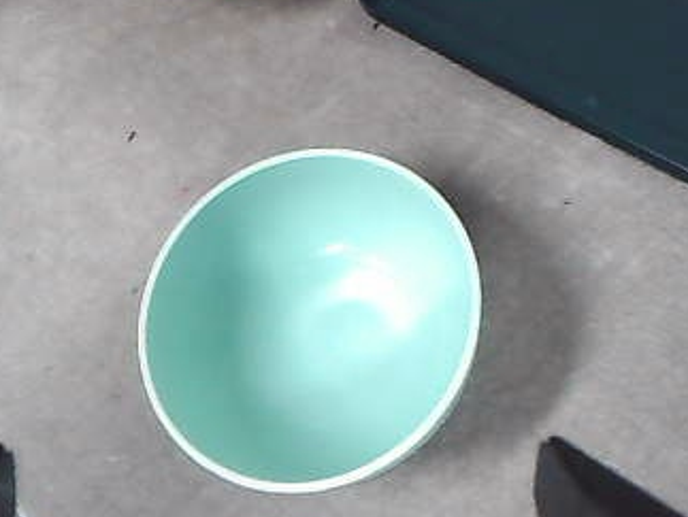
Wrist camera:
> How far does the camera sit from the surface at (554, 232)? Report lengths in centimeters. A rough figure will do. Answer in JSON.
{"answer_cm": 36}
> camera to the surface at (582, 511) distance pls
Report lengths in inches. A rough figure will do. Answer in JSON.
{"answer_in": 4}
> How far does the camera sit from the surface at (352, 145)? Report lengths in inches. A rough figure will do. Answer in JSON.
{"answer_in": 16}
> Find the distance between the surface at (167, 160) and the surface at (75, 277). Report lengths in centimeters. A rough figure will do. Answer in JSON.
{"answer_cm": 7}
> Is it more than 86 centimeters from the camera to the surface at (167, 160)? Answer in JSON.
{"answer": false}
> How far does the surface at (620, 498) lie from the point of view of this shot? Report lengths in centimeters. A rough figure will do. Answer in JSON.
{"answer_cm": 10}
